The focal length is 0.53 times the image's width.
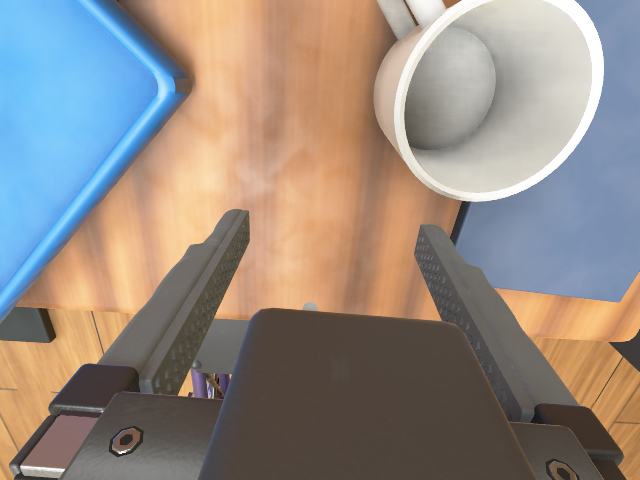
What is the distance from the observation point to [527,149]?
0.539 feet

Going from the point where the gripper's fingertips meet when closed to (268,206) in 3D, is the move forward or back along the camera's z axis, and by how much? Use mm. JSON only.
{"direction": "forward", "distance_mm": 80}

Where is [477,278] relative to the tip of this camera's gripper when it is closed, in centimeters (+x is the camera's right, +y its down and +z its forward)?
(4.9, 1.7, -4.5)

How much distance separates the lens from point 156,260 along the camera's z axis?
26.9 cm

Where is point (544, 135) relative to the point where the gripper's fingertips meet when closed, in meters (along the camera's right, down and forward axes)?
(0.096, -0.044, -0.010)

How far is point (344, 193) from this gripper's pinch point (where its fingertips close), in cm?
8.1

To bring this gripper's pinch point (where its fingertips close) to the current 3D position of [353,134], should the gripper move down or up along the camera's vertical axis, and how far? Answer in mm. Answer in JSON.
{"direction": "up", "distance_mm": 65}

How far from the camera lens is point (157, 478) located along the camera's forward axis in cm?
4.9

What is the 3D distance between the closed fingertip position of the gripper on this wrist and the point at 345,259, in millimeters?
101

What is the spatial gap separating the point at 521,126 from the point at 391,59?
7.4 cm

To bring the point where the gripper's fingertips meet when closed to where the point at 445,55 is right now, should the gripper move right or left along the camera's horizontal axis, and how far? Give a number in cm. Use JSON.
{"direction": "right", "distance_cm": 6.6}

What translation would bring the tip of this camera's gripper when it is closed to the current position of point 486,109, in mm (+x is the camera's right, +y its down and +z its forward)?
(95, -76, 44)

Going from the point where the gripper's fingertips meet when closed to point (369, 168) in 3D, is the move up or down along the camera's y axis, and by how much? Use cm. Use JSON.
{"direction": "up", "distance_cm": 4.5}

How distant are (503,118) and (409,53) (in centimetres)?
9.2

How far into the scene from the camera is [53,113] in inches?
8.41

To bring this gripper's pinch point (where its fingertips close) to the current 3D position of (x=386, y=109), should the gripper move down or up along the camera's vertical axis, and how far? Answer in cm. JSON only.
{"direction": "up", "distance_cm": 5.6}

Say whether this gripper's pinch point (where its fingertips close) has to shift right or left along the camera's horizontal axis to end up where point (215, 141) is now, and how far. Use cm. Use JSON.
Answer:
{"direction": "left", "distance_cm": 7.5}

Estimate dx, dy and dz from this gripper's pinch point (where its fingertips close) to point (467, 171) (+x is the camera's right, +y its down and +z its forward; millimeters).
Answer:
(70, -32, 11)

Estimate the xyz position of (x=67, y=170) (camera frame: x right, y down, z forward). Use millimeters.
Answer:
(-167, -46, 230)

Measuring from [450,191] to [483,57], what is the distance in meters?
0.103
